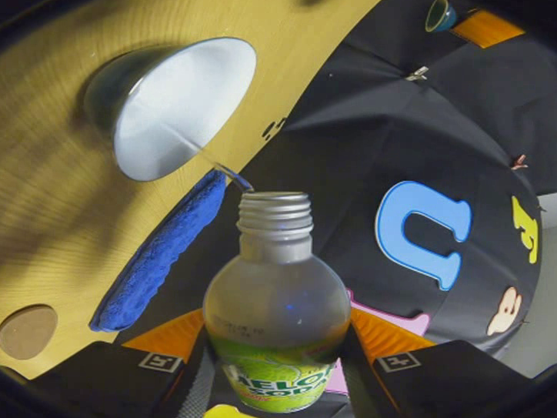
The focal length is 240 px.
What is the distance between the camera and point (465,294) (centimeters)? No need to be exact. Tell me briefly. Point (465,294) lies at roughly 45 cm from the camera.
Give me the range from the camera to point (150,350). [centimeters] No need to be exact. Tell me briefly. The distance between the lens and point (150,350) is 7 cm.
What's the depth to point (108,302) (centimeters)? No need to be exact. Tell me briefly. The depth of point (108,302) is 20 cm.
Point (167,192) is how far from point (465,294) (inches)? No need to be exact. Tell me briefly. As the crow flies, point (465,294) to point (167,192) is 30 in.
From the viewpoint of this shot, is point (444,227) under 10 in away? no
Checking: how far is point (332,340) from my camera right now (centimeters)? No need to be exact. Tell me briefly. Looking through the camera, point (332,340) is about 9 cm away.
